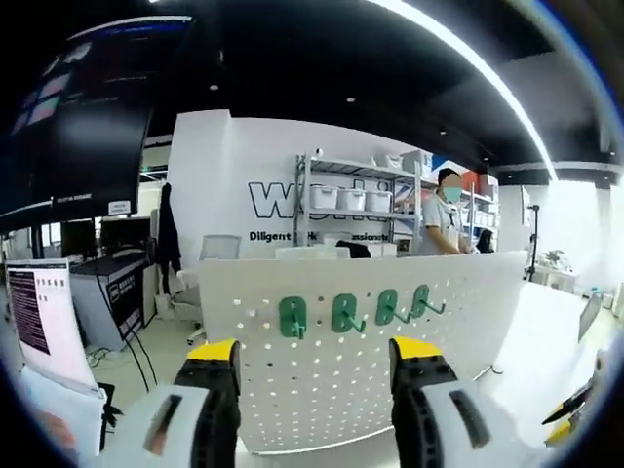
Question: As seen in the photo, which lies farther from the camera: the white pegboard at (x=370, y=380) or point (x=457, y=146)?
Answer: point (x=457, y=146)

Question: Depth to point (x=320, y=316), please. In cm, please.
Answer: approximately 19.5 cm

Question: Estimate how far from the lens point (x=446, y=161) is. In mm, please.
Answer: approximately 3310 mm

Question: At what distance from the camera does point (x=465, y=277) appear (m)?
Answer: approximately 0.244 m

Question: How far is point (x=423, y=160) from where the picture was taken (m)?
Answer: approximately 2.509 m

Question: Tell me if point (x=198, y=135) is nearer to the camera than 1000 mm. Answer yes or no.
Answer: no

